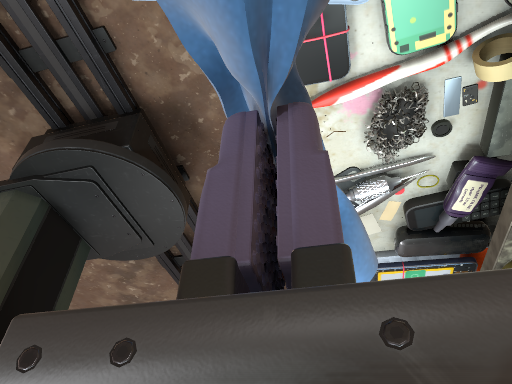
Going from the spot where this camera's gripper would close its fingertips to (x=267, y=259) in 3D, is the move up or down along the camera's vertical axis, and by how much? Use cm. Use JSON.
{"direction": "down", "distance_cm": 2.8}

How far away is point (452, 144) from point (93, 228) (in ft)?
3.075

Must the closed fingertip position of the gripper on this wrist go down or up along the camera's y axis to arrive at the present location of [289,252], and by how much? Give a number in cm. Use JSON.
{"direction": "down", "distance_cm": 2.4}

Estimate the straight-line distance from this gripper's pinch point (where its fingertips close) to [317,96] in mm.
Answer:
211

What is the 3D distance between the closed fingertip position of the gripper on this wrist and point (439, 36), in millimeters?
210

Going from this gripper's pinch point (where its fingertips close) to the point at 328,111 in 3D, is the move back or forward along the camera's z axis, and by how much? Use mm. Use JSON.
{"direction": "forward", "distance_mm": 207}

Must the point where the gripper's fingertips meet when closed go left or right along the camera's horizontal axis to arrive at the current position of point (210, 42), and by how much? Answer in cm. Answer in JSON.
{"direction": "left", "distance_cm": 2.1}

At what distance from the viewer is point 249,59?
0.100 metres

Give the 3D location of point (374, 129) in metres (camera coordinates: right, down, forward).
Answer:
(0.100, -0.053, 0.349)

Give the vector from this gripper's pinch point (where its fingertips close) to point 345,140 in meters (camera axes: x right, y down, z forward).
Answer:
(0.070, -0.033, 0.228)

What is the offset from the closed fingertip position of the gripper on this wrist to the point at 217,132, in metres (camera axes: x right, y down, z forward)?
(-0.115, -0.154, 1.021)

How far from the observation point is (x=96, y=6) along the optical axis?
903 mm

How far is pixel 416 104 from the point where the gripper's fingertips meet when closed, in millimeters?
223

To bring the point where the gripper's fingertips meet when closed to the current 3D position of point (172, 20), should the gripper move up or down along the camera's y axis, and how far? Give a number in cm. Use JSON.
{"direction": "up", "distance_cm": 3.7}

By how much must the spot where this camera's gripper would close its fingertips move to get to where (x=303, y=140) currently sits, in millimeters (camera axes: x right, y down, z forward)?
(4, -1, -28)

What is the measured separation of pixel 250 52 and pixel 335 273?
0.183ft

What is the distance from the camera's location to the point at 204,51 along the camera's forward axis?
4.80 inches

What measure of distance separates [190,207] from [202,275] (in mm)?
1268

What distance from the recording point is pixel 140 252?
1175 millimetres

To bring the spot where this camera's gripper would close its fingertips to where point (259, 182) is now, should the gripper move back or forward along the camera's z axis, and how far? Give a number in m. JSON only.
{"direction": "back", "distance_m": 0.026}
